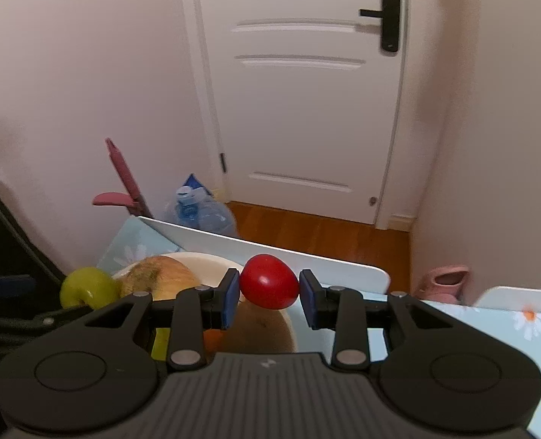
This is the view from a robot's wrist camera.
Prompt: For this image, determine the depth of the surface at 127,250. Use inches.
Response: 10.4 in

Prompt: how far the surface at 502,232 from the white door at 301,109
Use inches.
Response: 32.8 in

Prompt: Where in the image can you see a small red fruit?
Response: 269,282

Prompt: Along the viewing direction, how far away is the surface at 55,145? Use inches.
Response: 21.4 in

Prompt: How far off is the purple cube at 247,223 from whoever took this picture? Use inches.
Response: not found

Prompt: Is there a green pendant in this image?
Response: no

